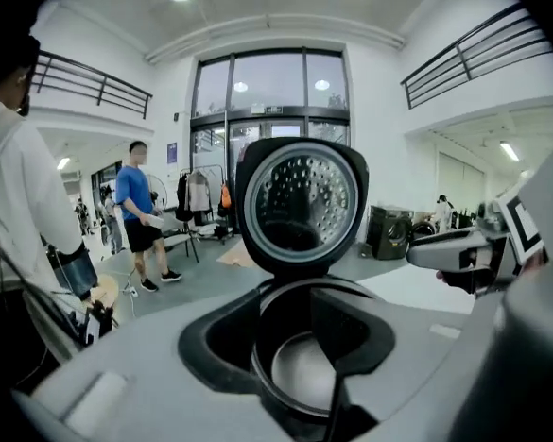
- the surface at (385, 272) z-depth (cm): 167
- larger camera distance the surface at (284, 195) or the surface at (384, 116): surface at (384, 116)
- depth of the surface at (400, 153) (cm): 216
- the surface at (185, 216) depth (from camera) (cm): 270
- the surface at (188, 132) vs the surface at (308, 252) closest: surface at (308, 252)
- measured distance the surface at (185, 216) to the surface at (384, 116) (cm): 451
